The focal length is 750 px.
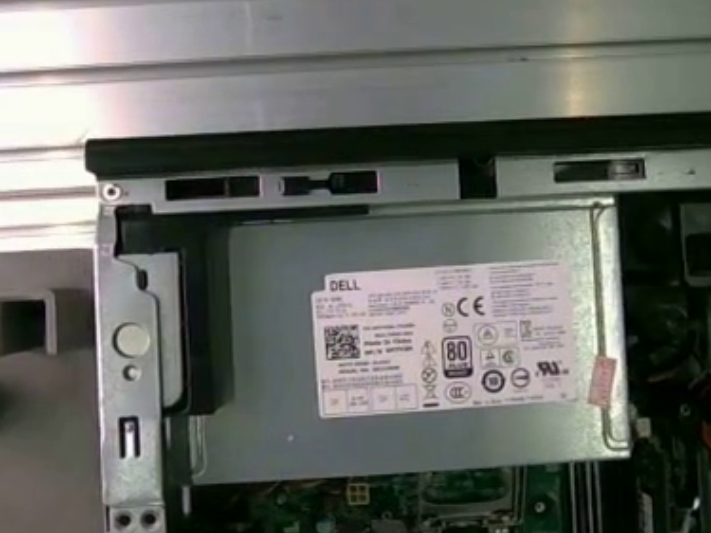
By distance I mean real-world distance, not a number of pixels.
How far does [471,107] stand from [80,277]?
21.7 centimetres

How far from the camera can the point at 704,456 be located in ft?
1.255

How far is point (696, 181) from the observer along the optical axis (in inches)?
8.69

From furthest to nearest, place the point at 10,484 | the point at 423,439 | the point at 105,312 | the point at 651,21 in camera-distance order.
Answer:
1. the point at 651,21
2. the point at 10,484
3. the point at 423,439
4. the point at 105,312

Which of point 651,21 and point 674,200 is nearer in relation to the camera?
point 674,200

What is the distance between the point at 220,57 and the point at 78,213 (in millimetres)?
108

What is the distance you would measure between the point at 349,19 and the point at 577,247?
21.2 centimetres

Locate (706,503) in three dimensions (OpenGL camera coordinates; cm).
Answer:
(17.5, -11.8, -37.9)

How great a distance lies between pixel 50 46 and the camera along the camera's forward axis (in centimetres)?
37.7

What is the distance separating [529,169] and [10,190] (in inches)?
10.84

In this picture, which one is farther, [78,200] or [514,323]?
[78,200]

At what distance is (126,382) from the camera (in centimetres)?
20.5

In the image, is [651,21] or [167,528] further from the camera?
[651,21]

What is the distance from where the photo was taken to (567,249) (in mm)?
227

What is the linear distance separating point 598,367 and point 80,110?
0.283m

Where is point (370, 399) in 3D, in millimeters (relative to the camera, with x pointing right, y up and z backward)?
(4, -39, -223)

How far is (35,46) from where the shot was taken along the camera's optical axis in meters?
0.377

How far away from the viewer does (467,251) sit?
0.225m

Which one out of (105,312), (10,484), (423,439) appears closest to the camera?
(105,312)

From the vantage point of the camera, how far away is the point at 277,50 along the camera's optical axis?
384 mm

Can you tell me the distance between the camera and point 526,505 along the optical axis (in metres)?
0.367

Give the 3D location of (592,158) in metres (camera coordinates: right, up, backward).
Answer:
(0.069, 0.031, -0.219)

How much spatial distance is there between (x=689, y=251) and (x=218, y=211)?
0.143 meters
